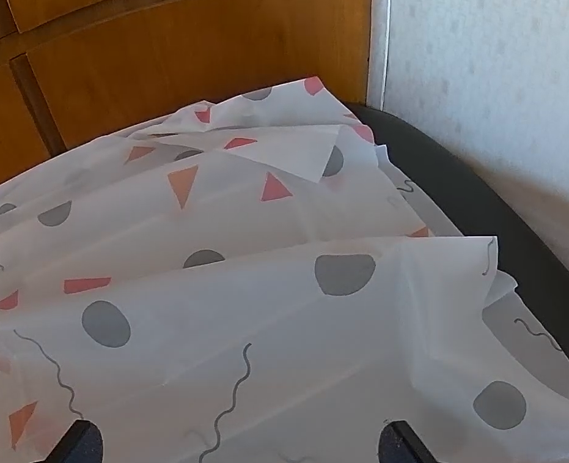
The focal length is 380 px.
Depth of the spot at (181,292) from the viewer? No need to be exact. 19 cm
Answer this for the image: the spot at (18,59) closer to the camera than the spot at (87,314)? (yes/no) no
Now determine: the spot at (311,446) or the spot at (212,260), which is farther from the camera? the spot at (212,260)
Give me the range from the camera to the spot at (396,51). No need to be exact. 42 cm
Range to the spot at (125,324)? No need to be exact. 19 cm
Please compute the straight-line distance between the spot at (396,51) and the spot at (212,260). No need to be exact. 36 cm
